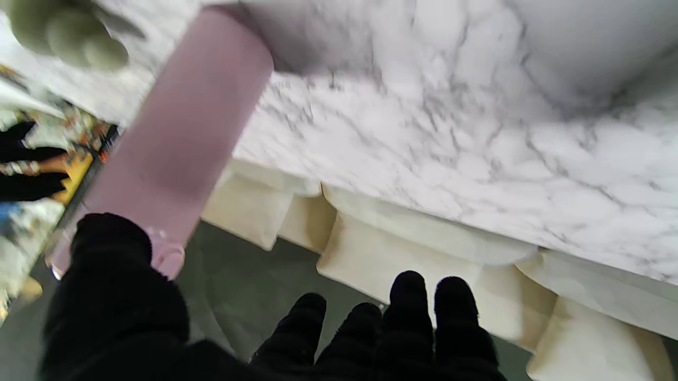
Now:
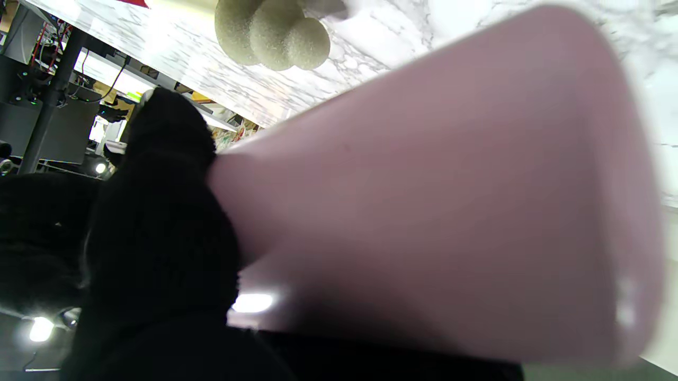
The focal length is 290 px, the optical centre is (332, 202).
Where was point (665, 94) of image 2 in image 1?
[338, 129]
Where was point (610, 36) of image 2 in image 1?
[296, 92]
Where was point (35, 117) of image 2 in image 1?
out of view
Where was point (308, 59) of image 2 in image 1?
[106, 67]
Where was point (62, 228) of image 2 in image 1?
out of view
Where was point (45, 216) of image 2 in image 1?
out of view
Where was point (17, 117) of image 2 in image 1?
out of view
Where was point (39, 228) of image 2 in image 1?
out of view
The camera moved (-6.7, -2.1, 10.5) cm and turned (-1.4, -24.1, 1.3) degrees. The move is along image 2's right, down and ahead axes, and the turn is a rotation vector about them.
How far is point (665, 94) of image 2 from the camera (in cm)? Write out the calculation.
Same point in image 1: (338, 129)
Lens distortion: too large to triangulate
Depth by eye ≈ 16.2 cm
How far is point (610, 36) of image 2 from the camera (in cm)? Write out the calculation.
Same point in image 1: (296, 92)
Lens distortion: small
With the camera's turn undone = (296, 92) rotated by (1.4, 24.1, -1.3) degrees = (418, 79)
Parallax in x = 418 - 610 = -192 px
Pixels from centre = 418 - 332 = 86 px
Depth = (focal length × move right - pixels from centre × move ahead) / parallax = (290 × (-6.7) - 86 × 10.5) / (-192) = (-1943 - 903) / (-192) = -2846 / (-192) = 14.8 cm
